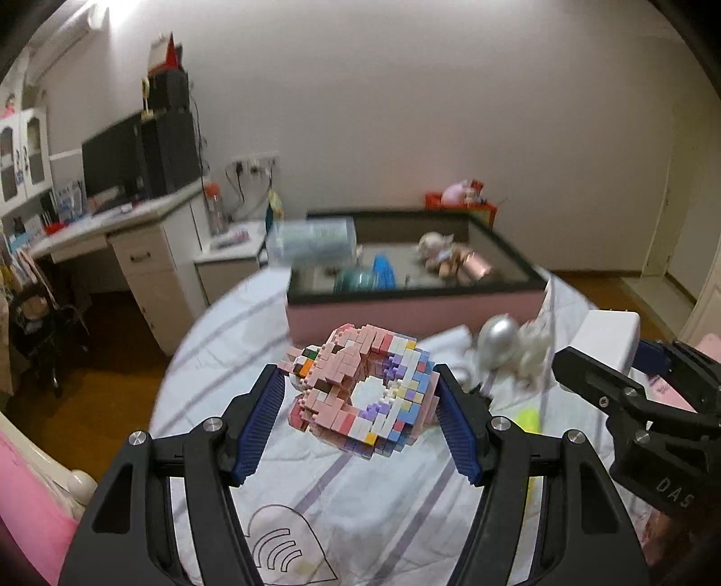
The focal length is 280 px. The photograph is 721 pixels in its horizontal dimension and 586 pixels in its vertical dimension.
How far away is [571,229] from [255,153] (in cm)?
209.9

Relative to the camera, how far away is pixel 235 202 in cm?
128.5

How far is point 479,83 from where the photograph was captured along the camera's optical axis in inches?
39.70

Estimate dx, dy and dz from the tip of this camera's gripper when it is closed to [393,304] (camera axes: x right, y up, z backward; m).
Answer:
(0.037, 0.027, -0.122)

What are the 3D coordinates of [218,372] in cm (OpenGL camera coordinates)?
(-12.8, -7.2, -23.5)

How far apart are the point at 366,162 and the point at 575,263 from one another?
1.784 metres

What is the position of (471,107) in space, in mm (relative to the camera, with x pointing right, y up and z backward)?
(606, 971, -1091)

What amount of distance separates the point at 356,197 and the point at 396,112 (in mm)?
486

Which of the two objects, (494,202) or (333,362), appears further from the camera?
(494,202)

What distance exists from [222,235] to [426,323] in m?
1.207

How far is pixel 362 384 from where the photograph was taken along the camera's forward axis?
228 mm

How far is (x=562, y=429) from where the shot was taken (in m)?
0.167

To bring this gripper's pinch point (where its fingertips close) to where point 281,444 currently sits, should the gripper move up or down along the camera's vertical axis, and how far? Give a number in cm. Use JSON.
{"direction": "down", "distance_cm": 7.4}

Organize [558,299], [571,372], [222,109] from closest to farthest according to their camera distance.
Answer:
[571,372]
[558,299]
[222,109]

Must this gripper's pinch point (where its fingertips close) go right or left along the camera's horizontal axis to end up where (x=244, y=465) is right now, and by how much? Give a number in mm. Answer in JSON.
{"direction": "left", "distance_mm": 32}

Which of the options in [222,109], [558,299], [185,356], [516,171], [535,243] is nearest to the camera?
[185,356]

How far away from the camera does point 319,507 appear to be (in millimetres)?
140

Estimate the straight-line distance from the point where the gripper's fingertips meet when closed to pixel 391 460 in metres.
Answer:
0.093

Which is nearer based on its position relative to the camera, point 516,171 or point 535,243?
point 516,171

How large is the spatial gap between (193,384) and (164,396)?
34mm

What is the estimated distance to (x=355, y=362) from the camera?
102 mm

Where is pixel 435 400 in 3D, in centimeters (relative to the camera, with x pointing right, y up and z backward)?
(3.2, -4.0, -10.0)

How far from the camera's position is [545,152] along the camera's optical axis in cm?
121.2

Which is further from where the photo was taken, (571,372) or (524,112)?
(524,112)

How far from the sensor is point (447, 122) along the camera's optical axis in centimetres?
114.3

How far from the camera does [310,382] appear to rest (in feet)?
0.329

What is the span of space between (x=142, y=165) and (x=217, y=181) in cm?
44.2
